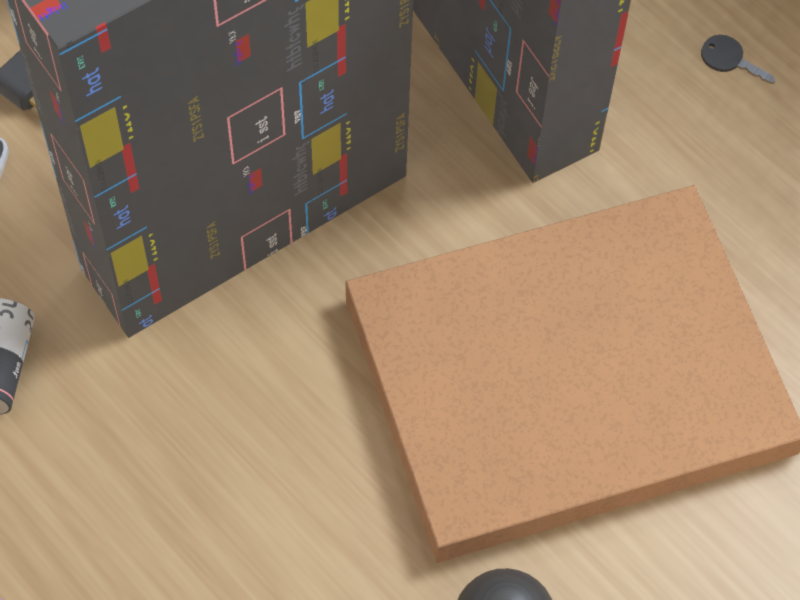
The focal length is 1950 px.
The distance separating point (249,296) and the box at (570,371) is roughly 8.0 in.
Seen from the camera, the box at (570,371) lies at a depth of 44.8 in.
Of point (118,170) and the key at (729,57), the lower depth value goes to point (118,170).
